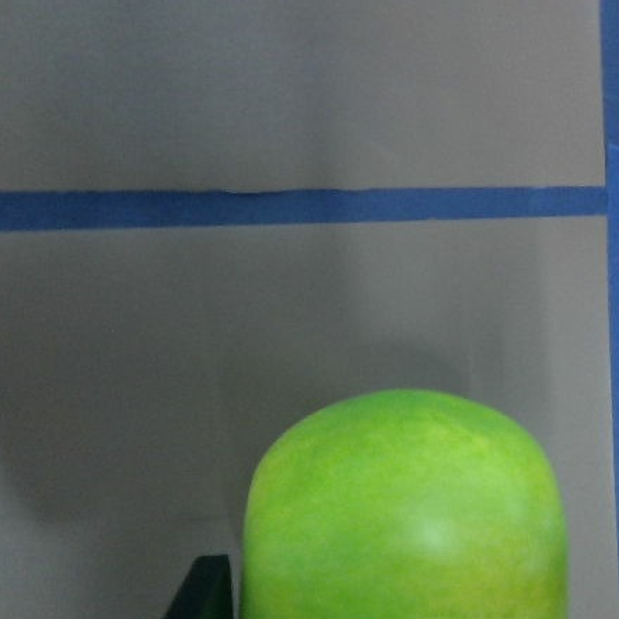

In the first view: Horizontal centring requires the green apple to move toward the left.
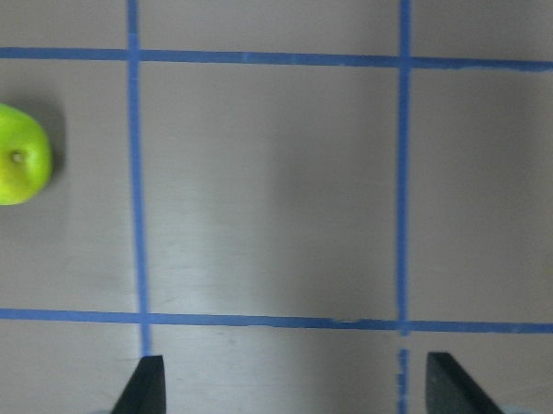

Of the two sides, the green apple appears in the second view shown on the left.
